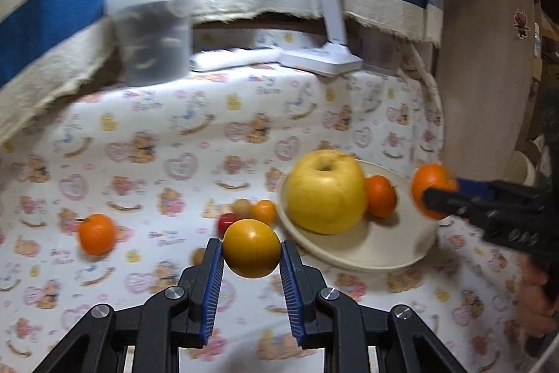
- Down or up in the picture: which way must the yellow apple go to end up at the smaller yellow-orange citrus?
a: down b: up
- a
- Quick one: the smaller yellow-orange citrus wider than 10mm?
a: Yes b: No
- a
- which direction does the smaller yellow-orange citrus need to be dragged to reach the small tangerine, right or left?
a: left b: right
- b
